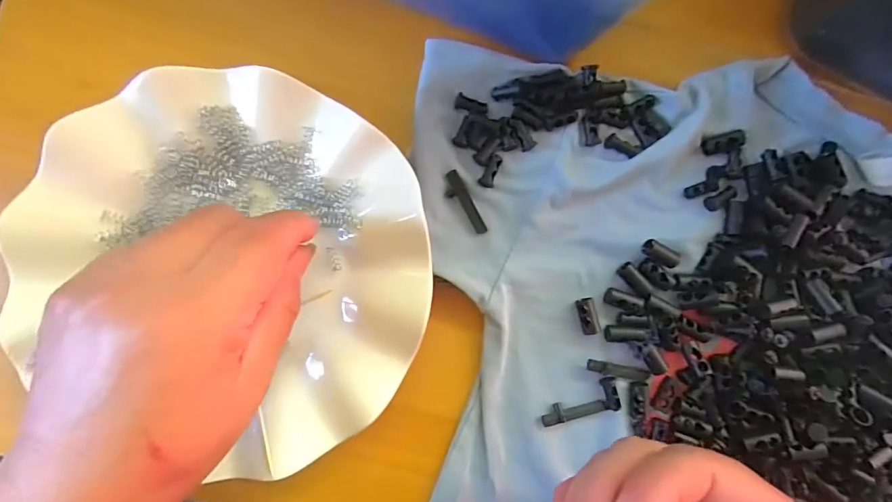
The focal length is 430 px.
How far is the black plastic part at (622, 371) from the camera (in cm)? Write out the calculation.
Edge pixels: (586, 365), (650, 376)
True span ≈ 3.3 cm
Span in the image = √((650 - 586)² + (376 - 365)²) = 65 px
Distance = focal length × true span / span in the image = 430 × 3.3 / 65 = 21.8 cm
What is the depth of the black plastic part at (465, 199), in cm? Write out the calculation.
Edge pixels: (447, 172), (478, 234)
True span ≈ 3.5 cm
Span in the image = √((478 - 447)² + (234 - 172)²) = 69 px
Distance = focal length × true span / span in the image = 430 × 3.5 / 69 = 21.8 cm
